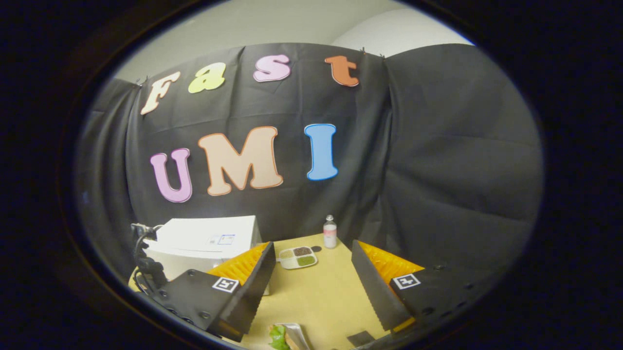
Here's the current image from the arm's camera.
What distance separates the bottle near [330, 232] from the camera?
The bottle near [330, 232] sits about 66.3 cm away.
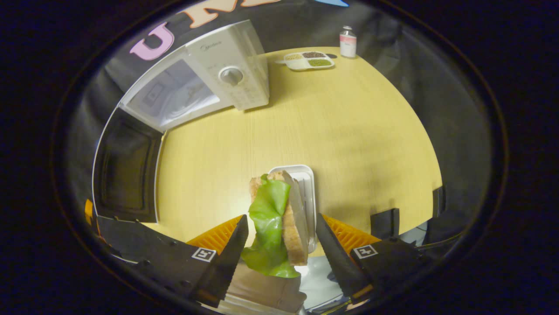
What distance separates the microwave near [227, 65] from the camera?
The microwave near [227, 65] sits about 18.0 cm away.
